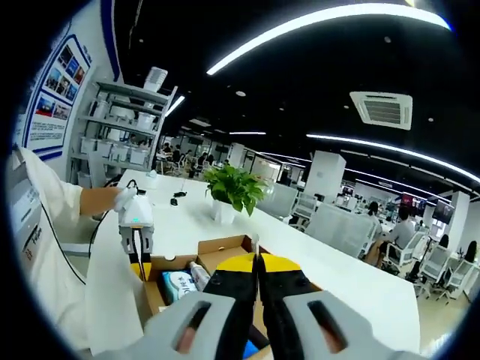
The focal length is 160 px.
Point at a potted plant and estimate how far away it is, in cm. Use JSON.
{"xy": [235, 190], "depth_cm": 82.0}
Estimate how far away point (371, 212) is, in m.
2.009
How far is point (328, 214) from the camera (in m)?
1.060
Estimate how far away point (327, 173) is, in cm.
509.2
